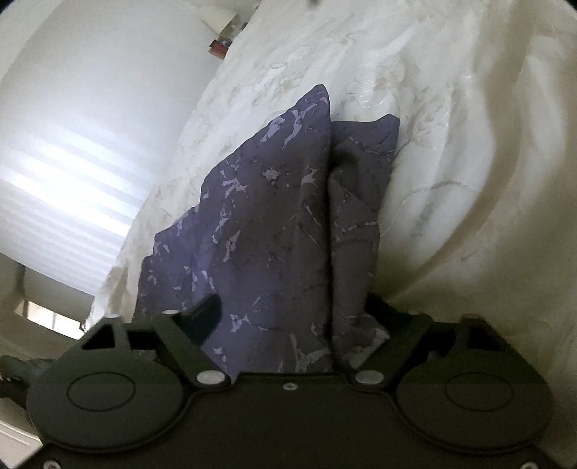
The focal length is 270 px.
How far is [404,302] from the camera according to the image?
118 millimetres

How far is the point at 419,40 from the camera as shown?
0.546 ft

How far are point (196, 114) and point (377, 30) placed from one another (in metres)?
0.800

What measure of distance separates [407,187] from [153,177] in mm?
1661

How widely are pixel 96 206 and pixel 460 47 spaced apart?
5.884 ft

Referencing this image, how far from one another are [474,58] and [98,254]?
2.101 metres

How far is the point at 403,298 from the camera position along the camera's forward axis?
11.8cm

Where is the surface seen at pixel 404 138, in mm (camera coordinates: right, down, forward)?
(74, -67, 155)

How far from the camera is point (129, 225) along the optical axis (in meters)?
1.466

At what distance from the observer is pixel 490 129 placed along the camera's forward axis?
10.4 centimetres

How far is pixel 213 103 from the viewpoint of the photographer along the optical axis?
686 millimetres

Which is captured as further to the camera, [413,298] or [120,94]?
[120,94]

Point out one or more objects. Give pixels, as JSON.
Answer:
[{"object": "bright window blind", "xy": [65, 188]}]

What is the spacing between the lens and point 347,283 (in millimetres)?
105

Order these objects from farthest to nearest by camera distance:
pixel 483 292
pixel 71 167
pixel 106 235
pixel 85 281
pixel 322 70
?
pixel 85 281 > pixel 106 235 > pixel 71 167 > pixel 322 70 > pixel 483 292

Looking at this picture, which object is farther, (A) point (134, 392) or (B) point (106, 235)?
(B) point (106, 235)

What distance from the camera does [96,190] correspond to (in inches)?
51.43

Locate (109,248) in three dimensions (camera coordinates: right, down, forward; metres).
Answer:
(-1.227, 0.051, 1.516)
